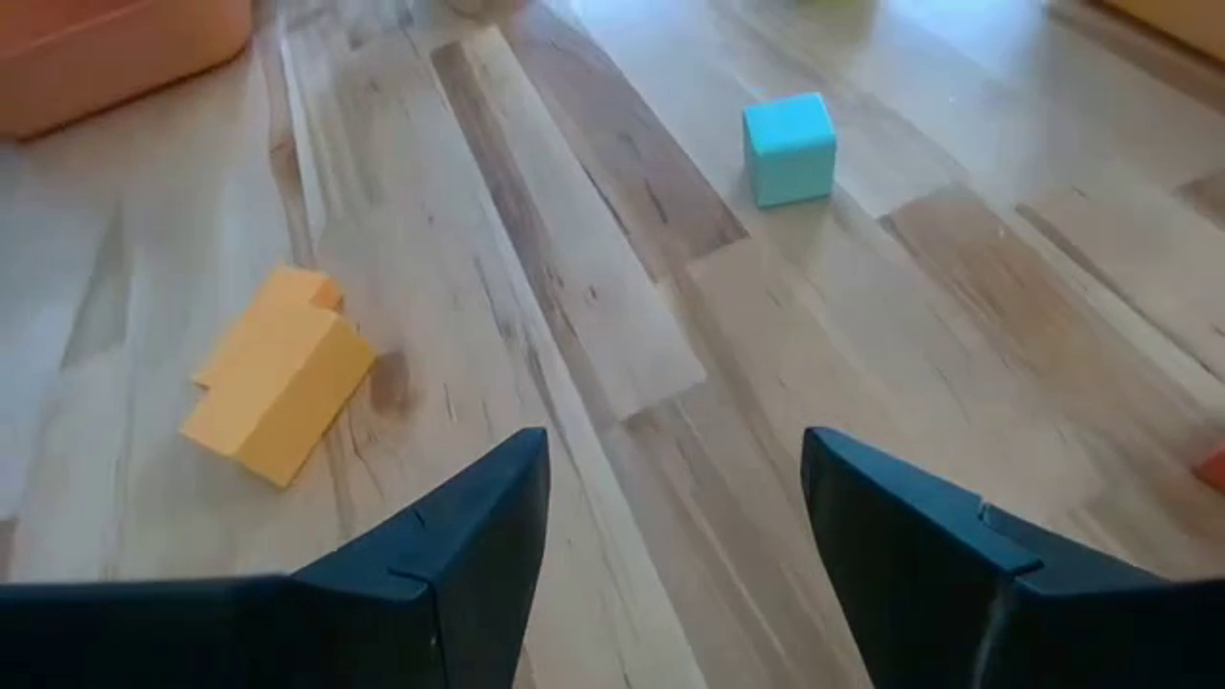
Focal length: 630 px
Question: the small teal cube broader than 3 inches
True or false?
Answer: false

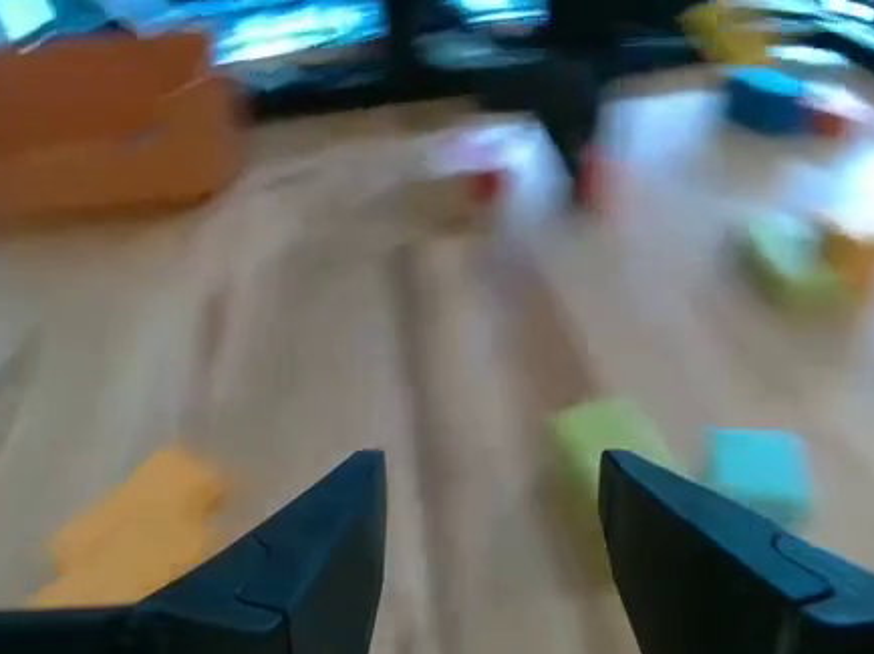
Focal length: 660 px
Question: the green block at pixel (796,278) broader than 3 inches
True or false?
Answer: false

